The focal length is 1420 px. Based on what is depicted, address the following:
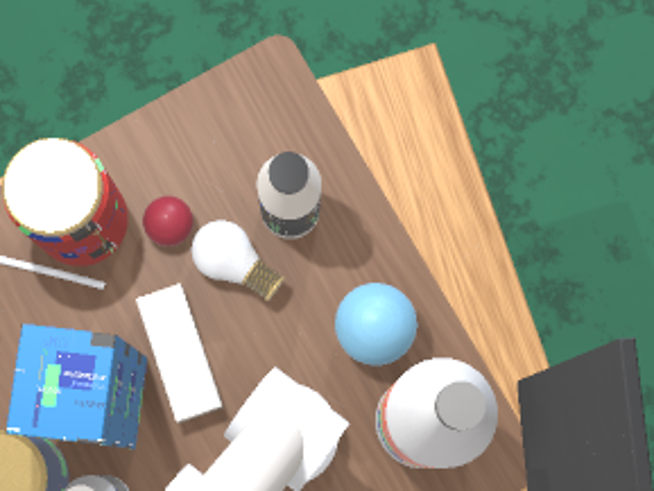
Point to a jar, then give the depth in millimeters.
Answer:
[64, 202], 1053 millimeters

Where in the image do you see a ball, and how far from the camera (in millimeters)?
(376, 324), 1129 millimeters

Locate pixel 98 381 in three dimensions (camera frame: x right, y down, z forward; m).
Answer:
(-0.158, 0.094, 0.979)

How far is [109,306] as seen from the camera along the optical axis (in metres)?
1.194

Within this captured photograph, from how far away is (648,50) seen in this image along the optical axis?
214.9 centimetres

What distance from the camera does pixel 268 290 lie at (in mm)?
1167

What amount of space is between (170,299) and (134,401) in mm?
91

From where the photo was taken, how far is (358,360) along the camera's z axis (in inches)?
45.63

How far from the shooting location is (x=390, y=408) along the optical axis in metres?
0.999

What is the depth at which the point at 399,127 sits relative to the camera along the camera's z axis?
4.014 feet

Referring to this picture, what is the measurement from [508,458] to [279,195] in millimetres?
301

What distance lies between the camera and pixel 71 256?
1.139m

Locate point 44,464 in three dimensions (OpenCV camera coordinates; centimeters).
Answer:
(-21.4, 16.6, 106.8)

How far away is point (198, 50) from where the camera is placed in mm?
2138
